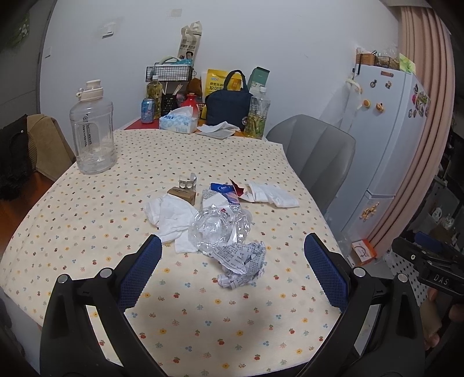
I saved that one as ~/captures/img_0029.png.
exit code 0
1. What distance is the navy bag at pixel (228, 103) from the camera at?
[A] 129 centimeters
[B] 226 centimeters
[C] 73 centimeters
[C] 73 centimeters
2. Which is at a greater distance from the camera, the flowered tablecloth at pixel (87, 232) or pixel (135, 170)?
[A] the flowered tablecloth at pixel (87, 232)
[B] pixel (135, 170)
[B] pixel (135, 170)
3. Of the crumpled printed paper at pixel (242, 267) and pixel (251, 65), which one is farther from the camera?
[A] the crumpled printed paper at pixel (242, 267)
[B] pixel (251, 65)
[B] pixel (251, 65)
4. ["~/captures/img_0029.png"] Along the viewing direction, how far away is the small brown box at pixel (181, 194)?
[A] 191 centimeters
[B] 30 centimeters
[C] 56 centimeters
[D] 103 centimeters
[B] 30 centimeters
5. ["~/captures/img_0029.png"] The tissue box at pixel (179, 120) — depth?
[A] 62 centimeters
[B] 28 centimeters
[A] 62 centimeters
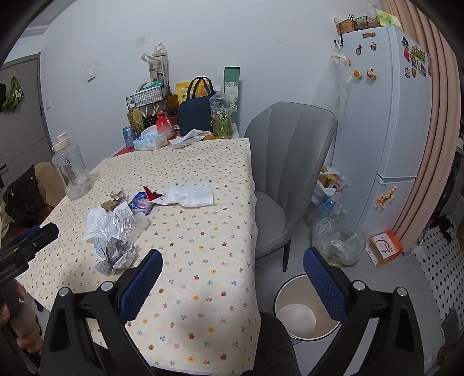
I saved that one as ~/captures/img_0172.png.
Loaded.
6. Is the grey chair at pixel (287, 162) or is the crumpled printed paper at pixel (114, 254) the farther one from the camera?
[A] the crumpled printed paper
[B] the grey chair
[B] the grey chair
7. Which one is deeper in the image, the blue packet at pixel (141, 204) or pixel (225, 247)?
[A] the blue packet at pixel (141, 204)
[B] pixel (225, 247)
[A] the blue packet at pixel (141, 204)
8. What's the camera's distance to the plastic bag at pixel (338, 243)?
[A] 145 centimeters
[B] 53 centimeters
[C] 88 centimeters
[C] 88 centimeters
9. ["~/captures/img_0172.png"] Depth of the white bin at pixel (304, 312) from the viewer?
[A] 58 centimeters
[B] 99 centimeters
[A] 58 centimeters
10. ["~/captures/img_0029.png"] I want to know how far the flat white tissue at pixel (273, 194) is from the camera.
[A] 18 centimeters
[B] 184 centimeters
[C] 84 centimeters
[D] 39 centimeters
[D] 39 centimeters
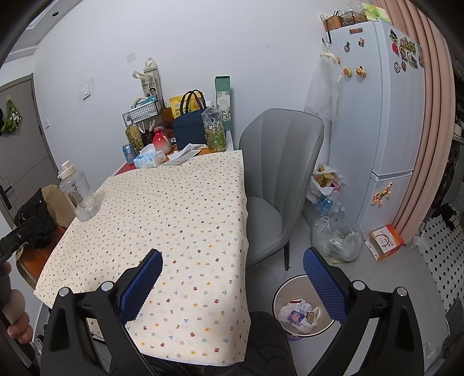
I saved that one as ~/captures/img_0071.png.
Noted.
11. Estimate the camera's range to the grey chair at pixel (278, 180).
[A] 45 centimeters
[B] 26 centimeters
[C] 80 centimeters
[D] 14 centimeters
[C] 80 centimeters
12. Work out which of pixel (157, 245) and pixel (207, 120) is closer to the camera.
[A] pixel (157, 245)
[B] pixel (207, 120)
[A] pixel (157, 245)
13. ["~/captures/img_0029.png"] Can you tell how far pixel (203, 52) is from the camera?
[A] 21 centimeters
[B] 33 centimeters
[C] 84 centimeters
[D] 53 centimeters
[C] 84 centimeters
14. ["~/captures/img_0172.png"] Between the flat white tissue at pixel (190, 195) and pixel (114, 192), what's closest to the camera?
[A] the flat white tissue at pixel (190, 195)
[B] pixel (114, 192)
[A] the flat white tissue at pixel (190, 195)
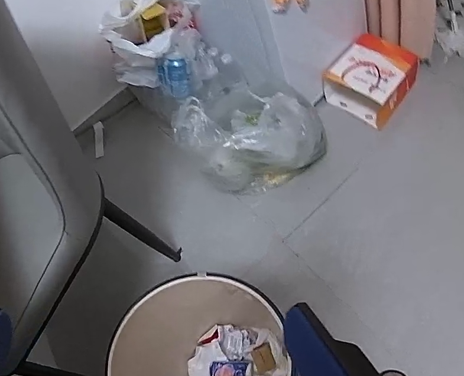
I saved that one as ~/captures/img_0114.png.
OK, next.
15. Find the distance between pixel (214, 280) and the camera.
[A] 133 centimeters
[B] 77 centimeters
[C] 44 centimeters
[C] 44 centimeters
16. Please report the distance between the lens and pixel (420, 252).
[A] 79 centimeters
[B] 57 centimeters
[A] 79 centimeters
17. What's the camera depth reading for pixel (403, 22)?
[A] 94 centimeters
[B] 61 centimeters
[A] 94 centimeters
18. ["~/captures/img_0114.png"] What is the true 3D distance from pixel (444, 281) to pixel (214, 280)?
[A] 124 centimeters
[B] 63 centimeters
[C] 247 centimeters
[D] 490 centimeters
[B] 63 centimeters
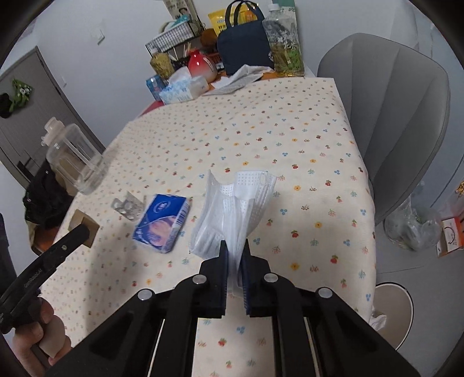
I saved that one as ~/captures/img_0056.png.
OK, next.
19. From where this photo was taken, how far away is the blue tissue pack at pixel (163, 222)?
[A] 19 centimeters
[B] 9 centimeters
[A] 19 centimeters
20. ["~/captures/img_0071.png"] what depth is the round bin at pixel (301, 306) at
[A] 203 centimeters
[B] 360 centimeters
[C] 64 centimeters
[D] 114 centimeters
[C] 64 centimeters
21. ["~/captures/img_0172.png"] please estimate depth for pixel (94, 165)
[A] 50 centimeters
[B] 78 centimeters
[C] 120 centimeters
[C] 120 centimeters
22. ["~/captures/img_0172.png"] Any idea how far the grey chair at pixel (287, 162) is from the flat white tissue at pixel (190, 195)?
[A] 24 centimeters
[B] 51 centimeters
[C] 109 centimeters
[B] 51 centimeters
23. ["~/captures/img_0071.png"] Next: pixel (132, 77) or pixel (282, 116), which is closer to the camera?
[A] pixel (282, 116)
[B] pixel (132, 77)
[A] pixel (282, 116)
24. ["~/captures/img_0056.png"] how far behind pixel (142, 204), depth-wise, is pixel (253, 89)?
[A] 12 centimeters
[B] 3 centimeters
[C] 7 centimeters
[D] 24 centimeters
[A] 12 centimeters
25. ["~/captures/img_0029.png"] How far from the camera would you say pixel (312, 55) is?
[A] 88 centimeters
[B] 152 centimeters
[A] 88 centimeters
